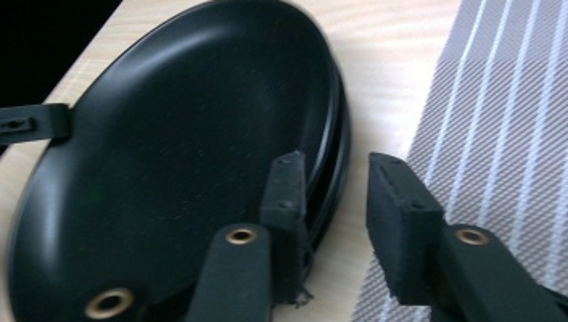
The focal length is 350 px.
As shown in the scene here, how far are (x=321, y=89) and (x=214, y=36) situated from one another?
0.367 ft

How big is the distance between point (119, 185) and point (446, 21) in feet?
0.754

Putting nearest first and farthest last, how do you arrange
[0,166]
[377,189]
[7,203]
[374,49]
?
1. [377,189]
2. [374,49]
3. [7,203]
4. [0,166]

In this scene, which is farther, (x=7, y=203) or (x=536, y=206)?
(x=7, y=203)

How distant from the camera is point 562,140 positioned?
0.448 ft

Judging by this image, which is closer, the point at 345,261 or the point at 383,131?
the point at 345,261

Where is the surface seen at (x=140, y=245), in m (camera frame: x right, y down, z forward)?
(-0.087, 0.051, 0.218)

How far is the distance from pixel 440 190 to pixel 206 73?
0.168 m

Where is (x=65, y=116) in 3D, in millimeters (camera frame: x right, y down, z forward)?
(-149, -30, 247)

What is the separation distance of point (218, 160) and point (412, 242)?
15.9 cm

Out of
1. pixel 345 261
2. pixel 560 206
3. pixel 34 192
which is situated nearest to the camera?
pixel 560 206

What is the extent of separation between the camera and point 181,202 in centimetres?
21.9

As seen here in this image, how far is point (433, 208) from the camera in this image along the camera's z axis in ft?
0.238

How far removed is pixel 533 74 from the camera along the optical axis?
0.155 metres

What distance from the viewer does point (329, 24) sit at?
9.62 inches

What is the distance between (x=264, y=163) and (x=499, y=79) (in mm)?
126

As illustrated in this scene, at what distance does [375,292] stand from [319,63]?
10.7 cm

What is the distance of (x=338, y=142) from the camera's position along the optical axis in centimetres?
14.5

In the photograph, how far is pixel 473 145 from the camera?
15.4 centimetres

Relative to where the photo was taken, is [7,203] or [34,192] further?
[7,203]

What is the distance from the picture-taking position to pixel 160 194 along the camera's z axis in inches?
9.01

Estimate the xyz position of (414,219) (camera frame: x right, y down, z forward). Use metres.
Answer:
(0.028, 0.012, 0.072)

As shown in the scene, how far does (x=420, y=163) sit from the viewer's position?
6.41 inches
